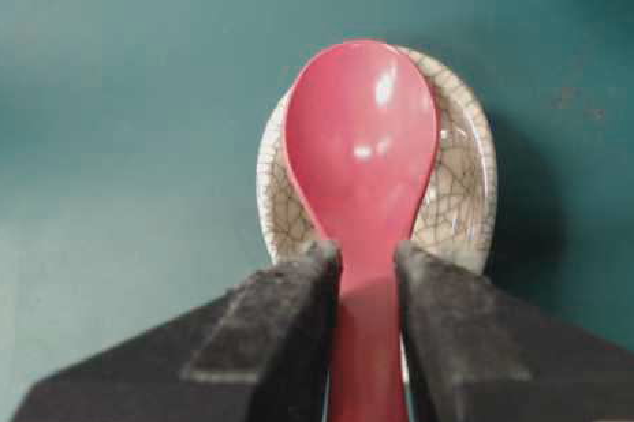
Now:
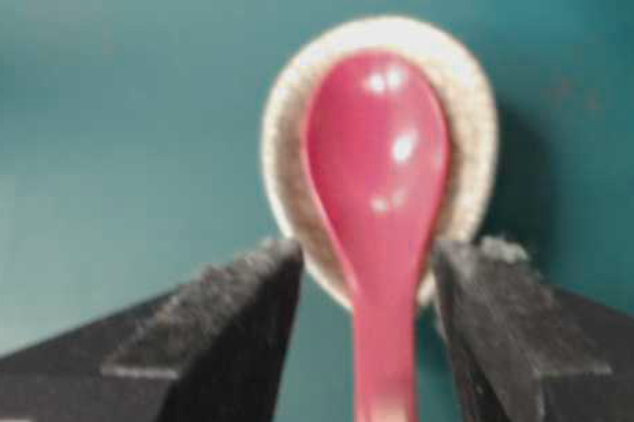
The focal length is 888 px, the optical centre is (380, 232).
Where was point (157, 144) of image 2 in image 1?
[157, 164]
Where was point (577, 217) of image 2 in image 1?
[579, 236]
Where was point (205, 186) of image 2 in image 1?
[208, 209]
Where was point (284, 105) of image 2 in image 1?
[279, 138]
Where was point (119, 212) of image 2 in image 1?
[125, 238]
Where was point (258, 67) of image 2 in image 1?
[253, 78]
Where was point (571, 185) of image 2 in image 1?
[574, 201]
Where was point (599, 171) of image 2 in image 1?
[601, 185]
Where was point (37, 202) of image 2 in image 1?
[44, 229]
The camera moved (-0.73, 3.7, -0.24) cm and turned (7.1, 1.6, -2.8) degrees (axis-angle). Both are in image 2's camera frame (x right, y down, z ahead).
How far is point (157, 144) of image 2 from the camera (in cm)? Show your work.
Same point in image 1: (157, 164)
Lens distortion: small
Without the rotation = (157, 164) rotated by (-7.1, -1.6, 2.8) degrees = (132, 263)
Shift in y = 263 - 144 = 119 px
Pixels from centre = 263 - 232 = 31 px
Depth = (focal length * move down - pixels from centre * move ahead) / shift = (888 * 3.7 - 31 * (-0.24)) / 119 = (3285.6 - (-7.44)) / 119 = 3293.04 / 119 = 27.7 cm
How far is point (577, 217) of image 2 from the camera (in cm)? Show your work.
Same point in image 1: (579, 236)
Lens distortion: small
Without the rotation = (579, 236) rotated by (-7.1, -1.6, 2.8) degrees = (552, 355)
Shift in y = 355 - 217 = 138 px
Pixels from centre = 355 - 232 = 123 px
Depth = (focal length * move down - pixels from centre * move ahead) / shift = (888 * 3.7 - 123 * (-0.24)) / 138 = (3285.6 - (-29.52)) / 138 = 3315.12 / 138 = 24.0 cm
